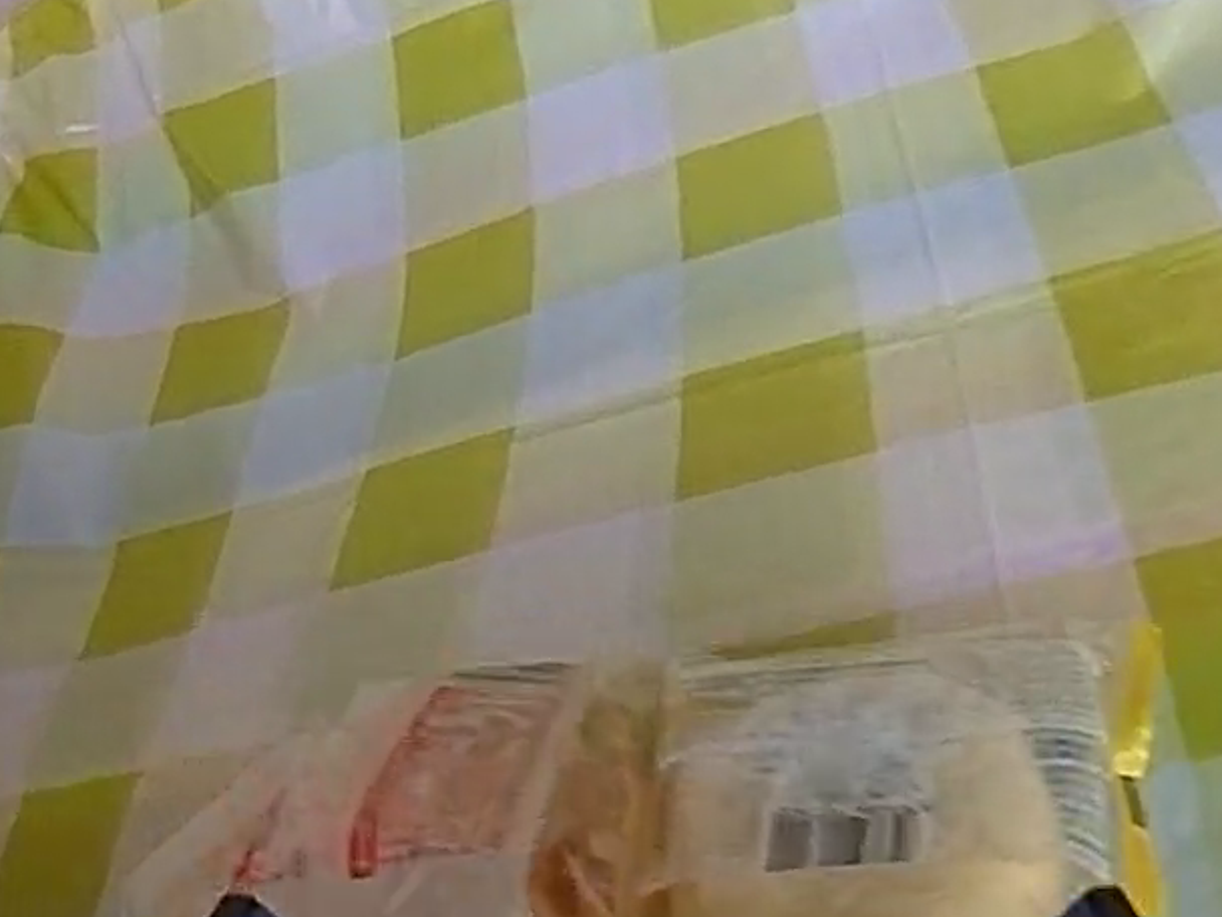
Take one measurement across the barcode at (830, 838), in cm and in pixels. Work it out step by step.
Physical span ≈ 2.6 cm
Edge pixels: (764, 839), (923, 837)
Span in pixels = √((923 - 764)² + (839 - 837)²) = 159 px
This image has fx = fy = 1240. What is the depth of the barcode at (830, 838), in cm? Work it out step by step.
Distance = focal length × physical span / span in pixels = 1240 × 2.6 / 159 = 20.3 cm
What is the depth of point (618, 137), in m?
0.45
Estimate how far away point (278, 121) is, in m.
0.49
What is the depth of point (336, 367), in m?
0.45
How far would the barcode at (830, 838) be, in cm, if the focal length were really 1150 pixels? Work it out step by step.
Distance = focal length × physical span / span in pixels = 1150 × 2.6 / 159 = 18.8 cm
